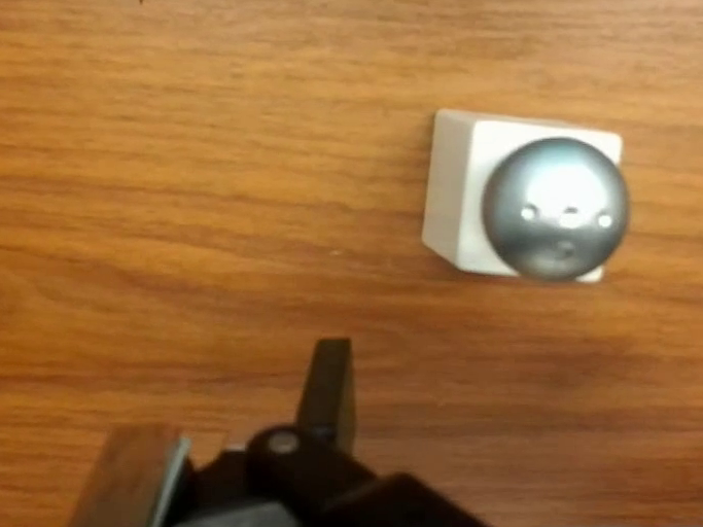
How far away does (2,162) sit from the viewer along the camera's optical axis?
0.218 meters

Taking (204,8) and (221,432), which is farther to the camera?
(221,432)

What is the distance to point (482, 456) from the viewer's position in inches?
8.94

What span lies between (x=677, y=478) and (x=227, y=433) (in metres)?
0.139

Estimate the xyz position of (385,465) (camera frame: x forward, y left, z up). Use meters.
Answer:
(0.229, -0.010, -0.062)

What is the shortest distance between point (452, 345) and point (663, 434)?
0.237ft

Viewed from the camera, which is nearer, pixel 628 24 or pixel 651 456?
pixel 628 24

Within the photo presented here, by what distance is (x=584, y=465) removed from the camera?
0.226m

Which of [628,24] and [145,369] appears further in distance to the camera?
[145,369]

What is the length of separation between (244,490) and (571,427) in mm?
139

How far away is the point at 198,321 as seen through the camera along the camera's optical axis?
0.224 metres

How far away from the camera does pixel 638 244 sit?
21.4 centimetres

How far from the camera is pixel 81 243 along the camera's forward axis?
221 millimetres

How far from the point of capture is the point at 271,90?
211 millimetres

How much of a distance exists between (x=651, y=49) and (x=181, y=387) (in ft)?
0.543

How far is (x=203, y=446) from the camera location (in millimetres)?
230

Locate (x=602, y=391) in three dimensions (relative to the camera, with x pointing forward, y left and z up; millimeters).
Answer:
(222, -76, -39)

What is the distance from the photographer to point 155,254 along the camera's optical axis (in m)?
0.221

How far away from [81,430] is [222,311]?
56mm

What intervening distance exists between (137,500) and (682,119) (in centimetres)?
17.7

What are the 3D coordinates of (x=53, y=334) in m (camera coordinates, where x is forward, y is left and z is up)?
(0.226, 0.085, -0.020)
